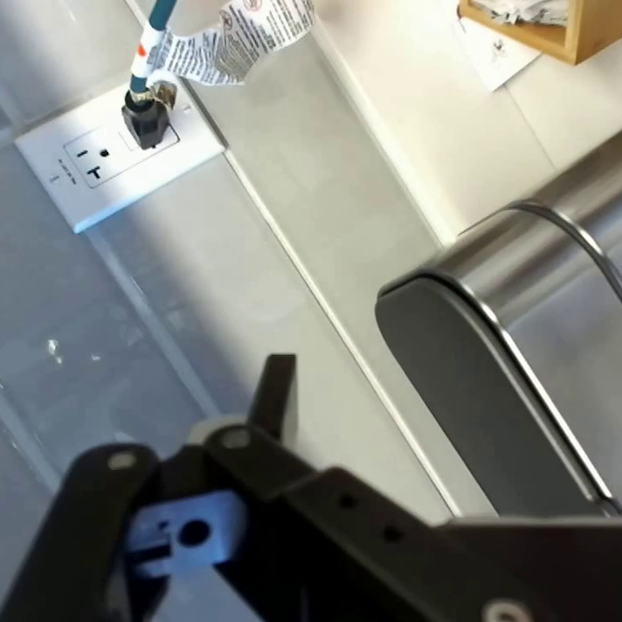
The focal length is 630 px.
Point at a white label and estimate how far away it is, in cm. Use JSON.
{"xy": [209, 57], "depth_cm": 34.0}
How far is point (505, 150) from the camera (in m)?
0.474
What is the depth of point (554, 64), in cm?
45.3
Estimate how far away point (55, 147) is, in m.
0.409
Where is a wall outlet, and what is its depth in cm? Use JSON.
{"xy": [98, 174], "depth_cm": 41.3}
